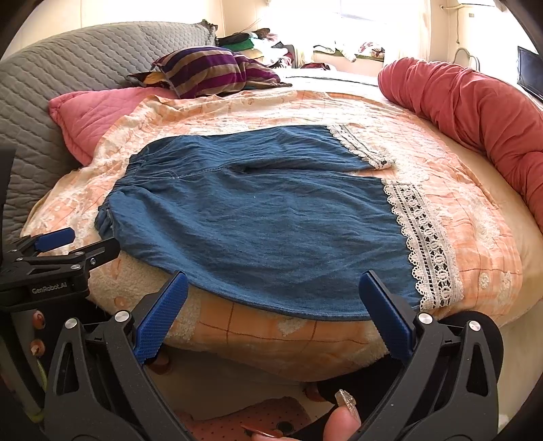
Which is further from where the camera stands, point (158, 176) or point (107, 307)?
point (158, 176)

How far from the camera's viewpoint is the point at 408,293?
0.16 metres

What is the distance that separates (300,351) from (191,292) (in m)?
0.13

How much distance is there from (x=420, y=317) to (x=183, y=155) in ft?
1.32

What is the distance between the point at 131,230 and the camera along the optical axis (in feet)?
0.68

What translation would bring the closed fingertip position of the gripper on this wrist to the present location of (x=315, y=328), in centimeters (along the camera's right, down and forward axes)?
(3.9, 6.6, 3.9)

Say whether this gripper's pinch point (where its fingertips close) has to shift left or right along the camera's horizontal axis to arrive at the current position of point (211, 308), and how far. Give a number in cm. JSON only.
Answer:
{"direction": "left", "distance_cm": 6.0}

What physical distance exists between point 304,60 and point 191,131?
2.45 meters

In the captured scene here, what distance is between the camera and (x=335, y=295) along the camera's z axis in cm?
17.5

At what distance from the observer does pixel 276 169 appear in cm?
31.3

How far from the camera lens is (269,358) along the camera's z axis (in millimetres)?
192

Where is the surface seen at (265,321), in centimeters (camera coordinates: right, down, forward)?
(-0.5, 9.6, 17.6)

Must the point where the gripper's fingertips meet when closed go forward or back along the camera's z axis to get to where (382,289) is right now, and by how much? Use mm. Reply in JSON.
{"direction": "back", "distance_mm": 46}

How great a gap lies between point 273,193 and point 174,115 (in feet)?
1.78

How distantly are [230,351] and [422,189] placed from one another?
0.36 m

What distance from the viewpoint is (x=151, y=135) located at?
1.721ft

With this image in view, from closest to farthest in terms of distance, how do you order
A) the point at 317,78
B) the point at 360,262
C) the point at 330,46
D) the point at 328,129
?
1. the point at 360,262
2. the point at 328,129
3. the point at 317,78
4. the point at 330,46

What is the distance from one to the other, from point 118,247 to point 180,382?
60.0cm

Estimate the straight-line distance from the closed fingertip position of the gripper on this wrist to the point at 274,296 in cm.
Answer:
6.1

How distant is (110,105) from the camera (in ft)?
1.52

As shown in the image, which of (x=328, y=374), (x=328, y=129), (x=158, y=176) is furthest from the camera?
(x=328, y=129)

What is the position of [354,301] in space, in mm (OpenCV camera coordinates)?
(75, 77, 169)

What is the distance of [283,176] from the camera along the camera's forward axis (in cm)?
29.1

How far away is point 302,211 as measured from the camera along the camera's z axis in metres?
0.25

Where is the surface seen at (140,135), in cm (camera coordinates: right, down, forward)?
(-40.1, -24.9, 51.3)

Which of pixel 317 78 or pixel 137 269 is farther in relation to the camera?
pixel 317 78

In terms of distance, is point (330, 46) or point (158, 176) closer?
point (158, 176)
